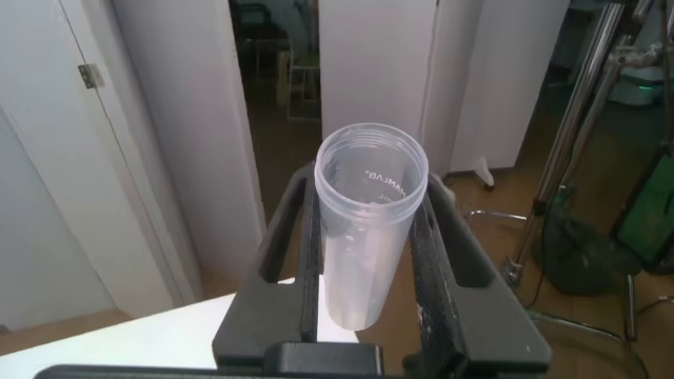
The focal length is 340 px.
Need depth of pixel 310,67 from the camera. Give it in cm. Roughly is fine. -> 233
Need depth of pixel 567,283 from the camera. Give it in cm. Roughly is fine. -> 119
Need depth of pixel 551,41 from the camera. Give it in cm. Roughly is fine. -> 145
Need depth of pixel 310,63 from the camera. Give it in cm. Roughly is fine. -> 234
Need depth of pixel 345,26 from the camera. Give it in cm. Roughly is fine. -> 110
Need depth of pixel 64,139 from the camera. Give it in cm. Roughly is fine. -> 74
